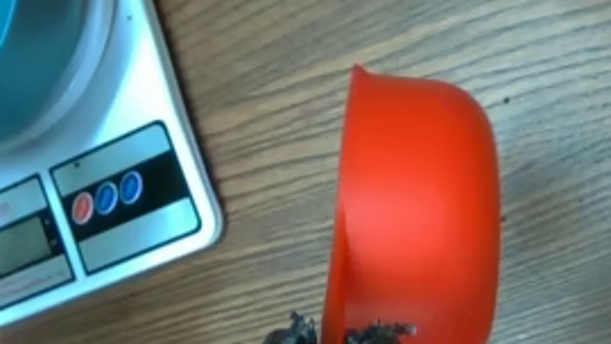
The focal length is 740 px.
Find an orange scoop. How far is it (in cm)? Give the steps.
Pixel: (415, 234)
Edges: (335, 219), (499, 237)
Size in the image = √((499 − 335)² + (237 − 219)²) = 165 px
True size ≈ 3.0 cm
Depth = focal length × true size / size in the image = 740 × 3.0 / 165 = 13.5 cm
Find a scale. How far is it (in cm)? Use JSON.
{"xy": [87, 204], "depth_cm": 35.5}
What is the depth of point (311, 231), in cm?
34.1
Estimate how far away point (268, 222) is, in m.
0.35
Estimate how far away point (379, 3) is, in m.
0.34
